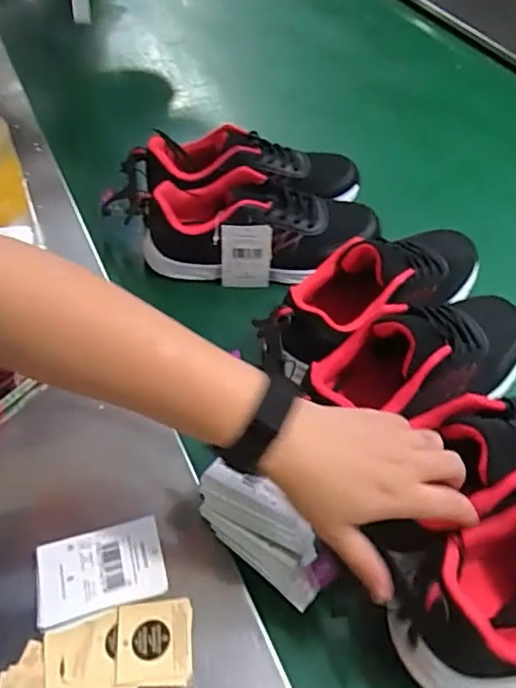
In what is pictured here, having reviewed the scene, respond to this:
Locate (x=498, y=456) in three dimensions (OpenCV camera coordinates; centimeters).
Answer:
(16.8, 7.7, 39.9)

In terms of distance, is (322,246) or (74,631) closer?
(74,631)

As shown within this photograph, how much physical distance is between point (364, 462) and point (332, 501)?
0.030 meters

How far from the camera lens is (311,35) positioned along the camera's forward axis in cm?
101.8

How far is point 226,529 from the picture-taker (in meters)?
0.422

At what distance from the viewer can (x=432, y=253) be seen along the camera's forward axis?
0.573 m

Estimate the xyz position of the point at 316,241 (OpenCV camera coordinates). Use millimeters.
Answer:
(62, -109, 588)

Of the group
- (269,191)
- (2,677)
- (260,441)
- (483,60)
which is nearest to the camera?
(260,441)

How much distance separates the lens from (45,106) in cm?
106.0

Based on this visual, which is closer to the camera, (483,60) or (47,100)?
(483,60)

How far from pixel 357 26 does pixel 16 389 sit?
3.057 ft

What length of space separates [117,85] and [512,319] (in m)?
0.742

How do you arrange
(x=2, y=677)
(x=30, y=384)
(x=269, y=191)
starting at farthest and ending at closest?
(x=269, y=191), (x=30, y=384), (x=2, y=677)

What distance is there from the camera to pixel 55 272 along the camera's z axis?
1.060ft

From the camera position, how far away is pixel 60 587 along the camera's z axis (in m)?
0.390

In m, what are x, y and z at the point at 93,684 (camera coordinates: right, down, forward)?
(-0.097, 0.200, 0.364)

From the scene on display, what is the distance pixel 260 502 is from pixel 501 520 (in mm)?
168

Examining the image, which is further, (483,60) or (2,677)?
(483,60)

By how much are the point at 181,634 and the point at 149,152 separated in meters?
0.456

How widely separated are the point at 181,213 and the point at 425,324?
0.923ft

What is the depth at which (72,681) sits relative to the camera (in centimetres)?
36.5

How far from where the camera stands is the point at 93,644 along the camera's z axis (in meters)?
0.379

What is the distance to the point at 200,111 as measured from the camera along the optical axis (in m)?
0.810
